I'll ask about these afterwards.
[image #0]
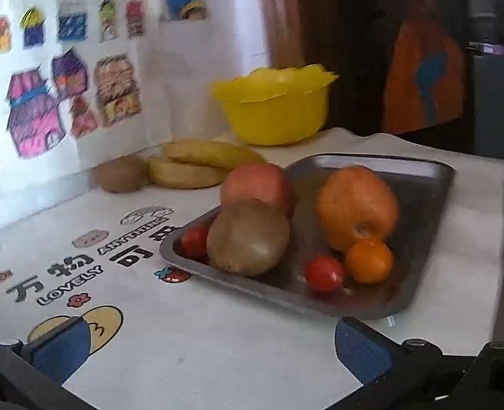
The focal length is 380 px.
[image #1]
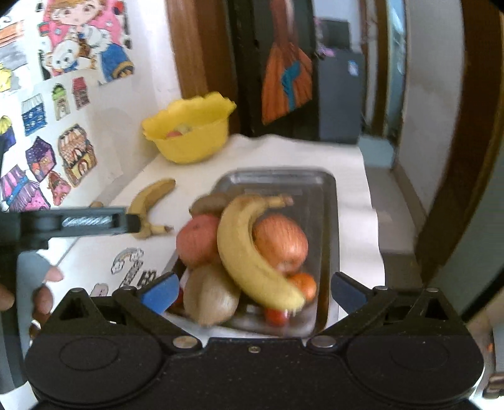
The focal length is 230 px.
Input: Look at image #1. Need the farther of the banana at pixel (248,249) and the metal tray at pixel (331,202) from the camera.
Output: The metal tray
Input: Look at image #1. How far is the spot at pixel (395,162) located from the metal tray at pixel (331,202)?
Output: ~60.3 inches
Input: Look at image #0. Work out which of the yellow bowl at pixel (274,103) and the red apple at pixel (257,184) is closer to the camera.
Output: The red apple
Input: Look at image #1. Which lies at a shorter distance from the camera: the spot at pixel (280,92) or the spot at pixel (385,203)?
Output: The spot at pixel (280,92)
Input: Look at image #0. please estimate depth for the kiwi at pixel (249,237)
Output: ~10.4 inches
